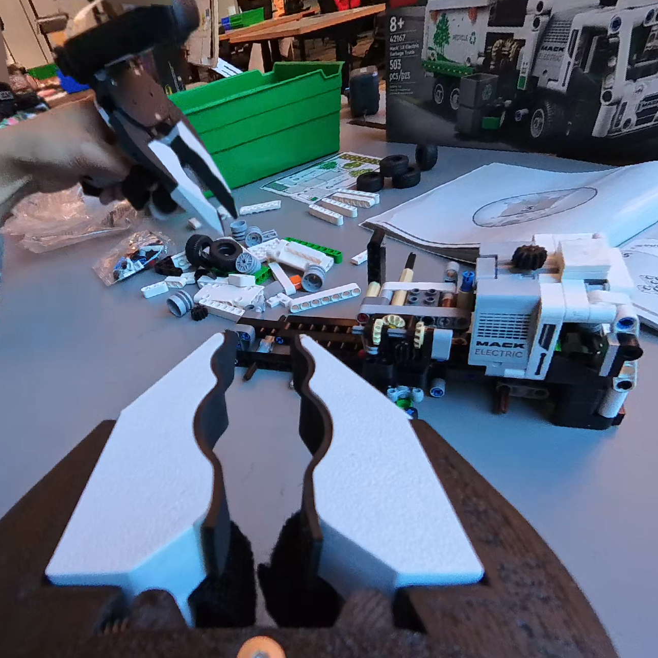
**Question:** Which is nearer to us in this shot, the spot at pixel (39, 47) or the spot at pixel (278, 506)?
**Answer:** I'd say the spot at pixel (278, 506).

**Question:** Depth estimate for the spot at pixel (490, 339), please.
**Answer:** 0.198 meters or so.

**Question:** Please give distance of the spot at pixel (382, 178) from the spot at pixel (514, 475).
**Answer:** Straight line: 0.376 meters.

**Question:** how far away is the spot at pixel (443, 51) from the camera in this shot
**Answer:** It's roughly 0.534 meters from the lens.

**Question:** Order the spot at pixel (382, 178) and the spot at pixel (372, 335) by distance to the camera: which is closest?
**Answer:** the spot at pixel (372, 335)

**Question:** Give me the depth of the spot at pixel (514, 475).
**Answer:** Estimated at 0.192 meters.

